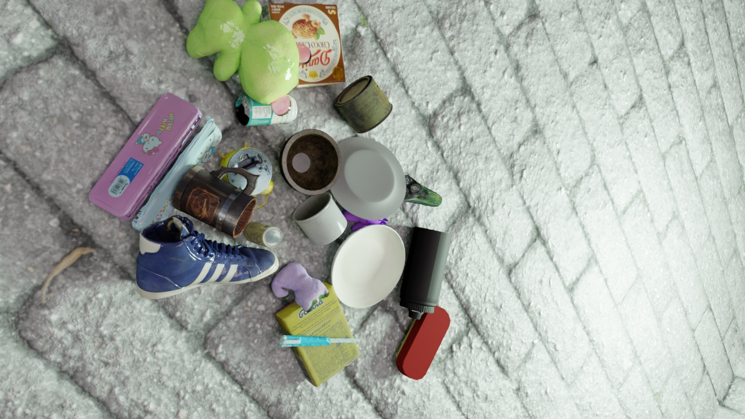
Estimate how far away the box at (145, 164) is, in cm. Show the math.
Edge pixels: (186, 101), (105, 211)
Actual size across the line of sight ≈ 22.0 cm
Apparent size = √((186 − 105)² + (211 − 101)²) = 137 px
Focal length ≈ 530 px
Distance from the camera = focal length × actual size ÷ apparent size = 530 × 22.0 ÷ 137 = 85.1 cm
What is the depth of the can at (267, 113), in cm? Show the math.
Edge pixels: (235, 109), (297, 111)
Actual size across the line of sight ≈ 11.1 cm
Apparent size = √((297 − 235)² + (111 − 109)²) = 62 px
Distance from the camera = focal length × actual size ÷ apparent size = 530 × 11.1 ÷ 62 = 94.9 cm
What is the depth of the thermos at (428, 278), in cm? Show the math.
Edge pixels: (433, 230), (414, 319)
Actual size across the line of sight ≈ 20.1 cm
Apparent size = √((433 − 414)² + (319 − 230)²) = 91 px
Distance from the camera = focal length × actual size ÷ apparent size = 530 × 20.1 ÷ 91 = 117.1 cm
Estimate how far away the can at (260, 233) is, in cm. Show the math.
Edge pixels: (244, 229), (281, 240)
Actual size across the line of sight ≈ 6.9 cm
Apparent size = √((281 − 244)² + (240 − 229)²) = 39 px
Distance from the camera = focal length × actual size ÷ apparent size = 530 × 6.9 ÷ 39 = 93.8 cm
